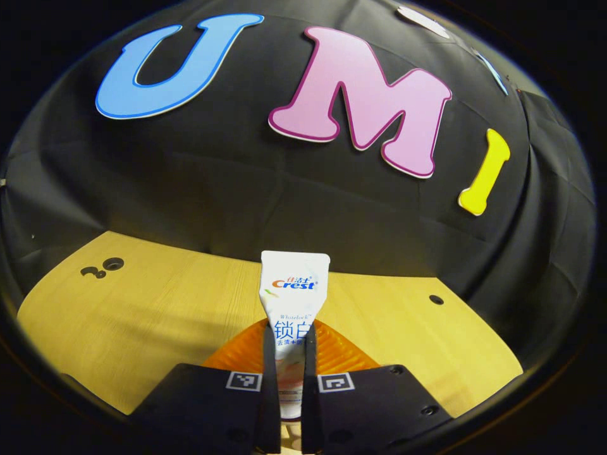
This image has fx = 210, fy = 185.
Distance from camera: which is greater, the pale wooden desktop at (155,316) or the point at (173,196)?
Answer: The point at (173,196).
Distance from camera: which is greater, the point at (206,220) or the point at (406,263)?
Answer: The point at (406,263).
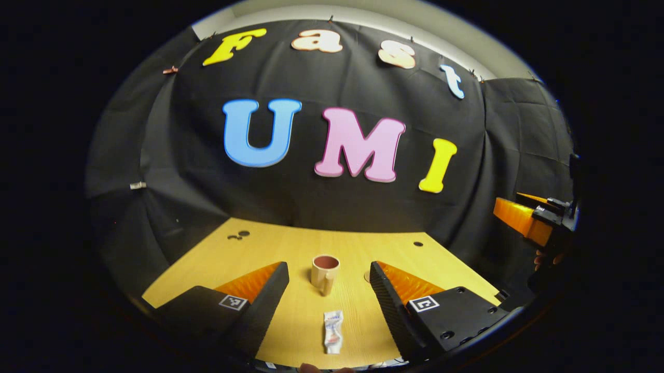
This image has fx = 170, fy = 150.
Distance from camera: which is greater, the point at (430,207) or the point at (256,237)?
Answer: The point at (430,207).
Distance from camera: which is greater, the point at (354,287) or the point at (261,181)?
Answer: The point at (261,181).
